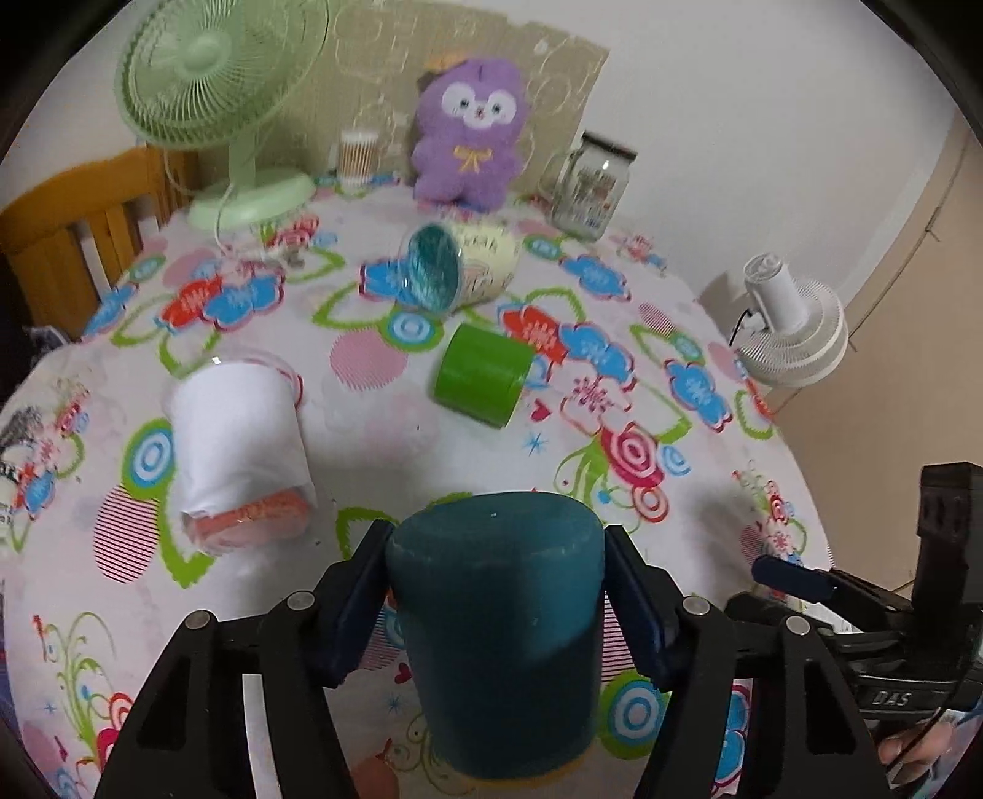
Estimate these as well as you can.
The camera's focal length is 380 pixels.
Question: Need to know the nearer one: the white fan or the white cup located at (238, 449).
Answer: white cup

Question: How wide is the green cup located at (481, 383), so I know how far to open the claw, in centimeters? Number only.
Answer: 4.6

Question: Seen from the camera, which is farther off, the purple plush toy or the green cup located at (481, 383)?
Answer: purple plush toy

Question: Which is farther away in this picture, the printed paper cup located at (461, 273) or the dark teal cup located at (497, 638)?
Answer: printed paper cup

